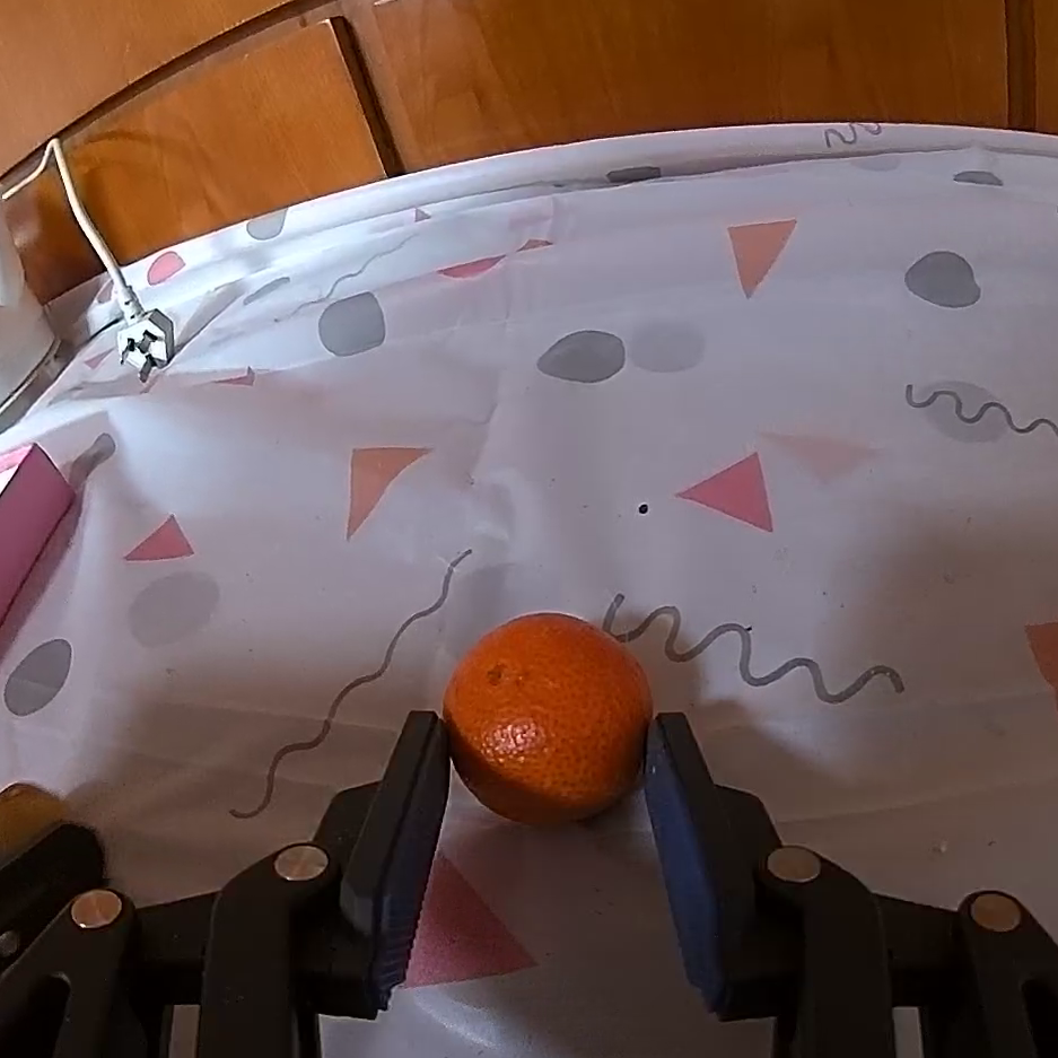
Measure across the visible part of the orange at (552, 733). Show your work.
True size ≈ 3.7 cm
Endpoints: (528, 614), (571, 820)
Size in pixels = √((571 - 528)² + (820 - 614)²) = 210 px
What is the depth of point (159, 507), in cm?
22.5
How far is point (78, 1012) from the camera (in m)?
0.046
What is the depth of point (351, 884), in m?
0.074
